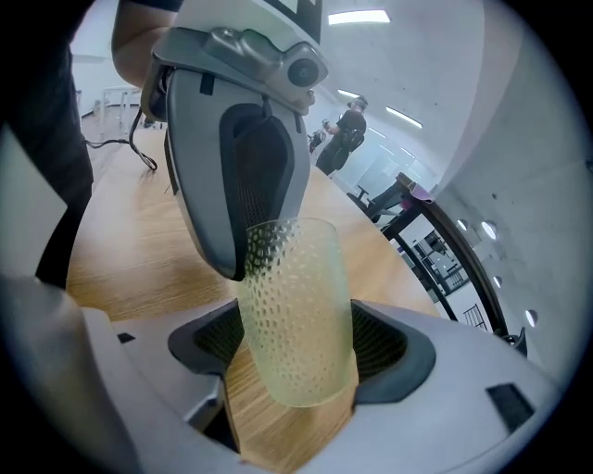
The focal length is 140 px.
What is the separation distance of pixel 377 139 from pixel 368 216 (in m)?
5.572

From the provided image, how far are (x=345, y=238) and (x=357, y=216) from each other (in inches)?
9.13

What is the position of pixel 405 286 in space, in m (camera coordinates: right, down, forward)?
(0.345, 0.168, 0.365)

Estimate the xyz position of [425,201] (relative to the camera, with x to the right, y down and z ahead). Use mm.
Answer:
(571, -145, 482)

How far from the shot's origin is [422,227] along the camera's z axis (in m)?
5.181

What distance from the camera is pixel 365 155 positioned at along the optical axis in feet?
15.327

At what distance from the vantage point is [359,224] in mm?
487

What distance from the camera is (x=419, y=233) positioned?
5.321 meters

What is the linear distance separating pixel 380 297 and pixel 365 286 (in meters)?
0.048

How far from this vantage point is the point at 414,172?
11.949ft

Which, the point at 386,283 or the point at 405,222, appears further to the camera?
the point at 405,222

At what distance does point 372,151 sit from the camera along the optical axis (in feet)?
14.569

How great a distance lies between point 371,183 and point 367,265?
549.6 cm

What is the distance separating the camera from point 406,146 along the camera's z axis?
3613 mm

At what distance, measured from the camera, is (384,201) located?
669mm

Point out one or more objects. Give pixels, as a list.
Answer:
- translucent yellow-green dimpled cup (296, 316)
